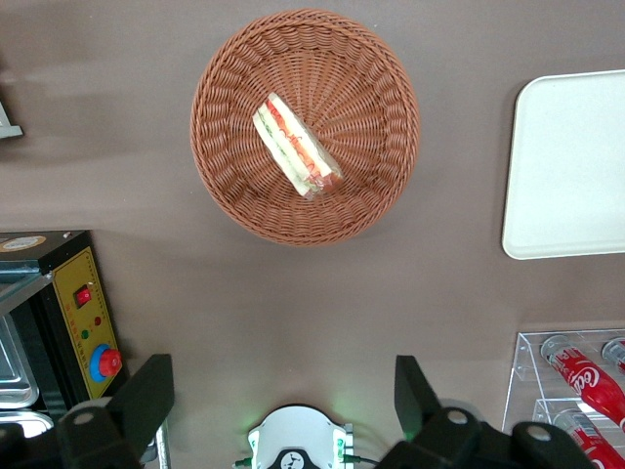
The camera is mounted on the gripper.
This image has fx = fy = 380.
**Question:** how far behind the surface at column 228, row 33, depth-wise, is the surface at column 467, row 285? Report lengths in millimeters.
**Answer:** 129mm

